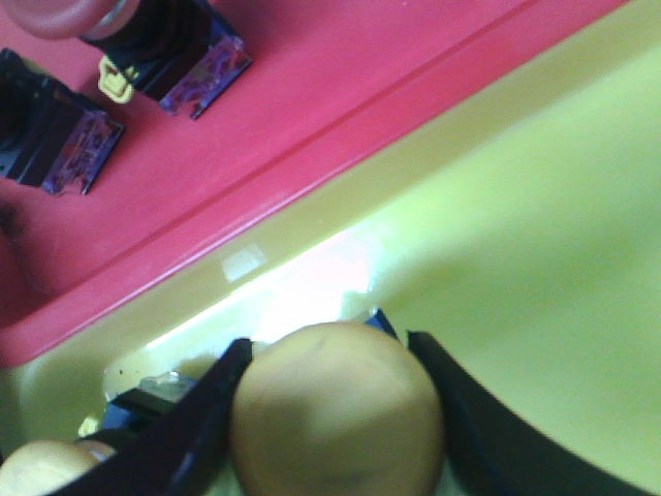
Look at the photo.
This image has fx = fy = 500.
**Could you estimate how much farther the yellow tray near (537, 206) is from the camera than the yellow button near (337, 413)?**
3.5 in

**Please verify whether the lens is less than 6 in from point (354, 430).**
yep

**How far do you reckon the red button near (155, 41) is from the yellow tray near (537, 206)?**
5.4 in

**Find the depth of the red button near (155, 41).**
6.3 in

